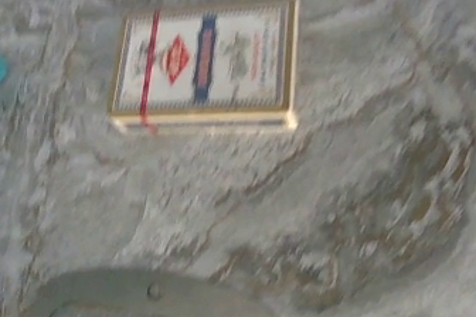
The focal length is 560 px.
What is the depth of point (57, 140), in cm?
29.2
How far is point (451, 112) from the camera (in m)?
0.237
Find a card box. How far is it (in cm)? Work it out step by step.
Pixel: (206, 64)
Edges: (116, 65), (293, 65)
Size in pixels = 293 - 116 = 177 px
Real size ≈ 8.6 cm
Depth = focal length × real size / size in pixels = 560 × 8.6 / 177 = 27.2 cm
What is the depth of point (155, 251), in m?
0.256
